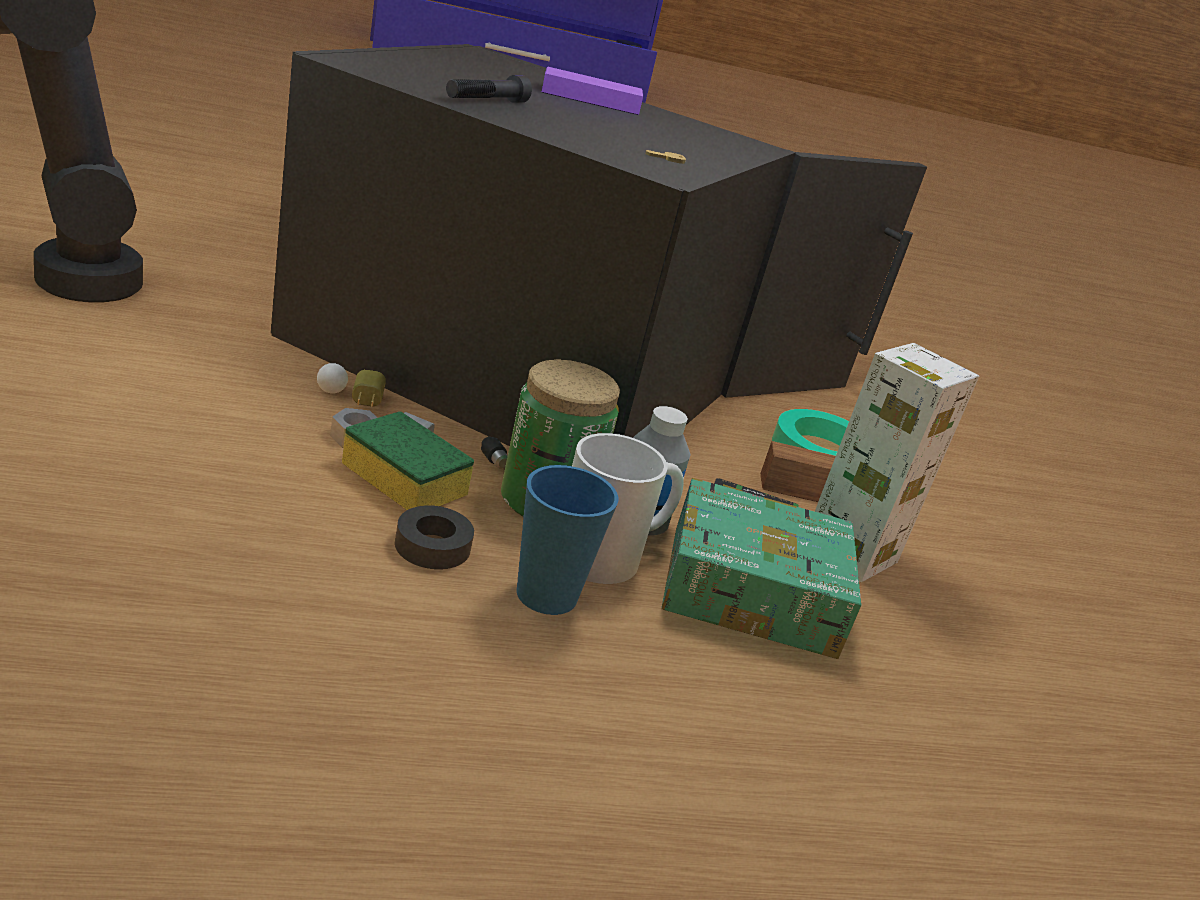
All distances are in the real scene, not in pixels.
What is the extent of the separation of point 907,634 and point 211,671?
554mm

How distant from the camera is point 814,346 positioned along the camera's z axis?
126.0 cm

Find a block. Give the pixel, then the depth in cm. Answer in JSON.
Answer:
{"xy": [592, 90], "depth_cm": 106.9}

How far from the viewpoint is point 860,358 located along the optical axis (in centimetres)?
144.5

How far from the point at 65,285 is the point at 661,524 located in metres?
0.659

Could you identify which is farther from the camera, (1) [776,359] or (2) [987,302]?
(2) [987,302]

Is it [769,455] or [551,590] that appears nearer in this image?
[551,590]

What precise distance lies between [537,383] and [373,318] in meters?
0.257

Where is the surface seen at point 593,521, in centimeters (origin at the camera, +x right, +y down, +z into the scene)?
(-0.5, 5.2, 75.7)

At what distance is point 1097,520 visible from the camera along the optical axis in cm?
116.6

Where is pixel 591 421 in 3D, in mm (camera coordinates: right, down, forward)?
(-7, -23, 864)

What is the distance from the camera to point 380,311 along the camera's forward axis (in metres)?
1.031

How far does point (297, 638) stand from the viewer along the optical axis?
28.38 inches

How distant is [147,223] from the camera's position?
1.298m

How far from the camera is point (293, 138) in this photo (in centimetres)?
100.6

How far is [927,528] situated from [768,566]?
0.307 m

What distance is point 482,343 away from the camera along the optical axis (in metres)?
0.989

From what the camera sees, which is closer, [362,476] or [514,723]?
[514,723]

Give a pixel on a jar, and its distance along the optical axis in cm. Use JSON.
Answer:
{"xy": [556, 420], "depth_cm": 85.7}
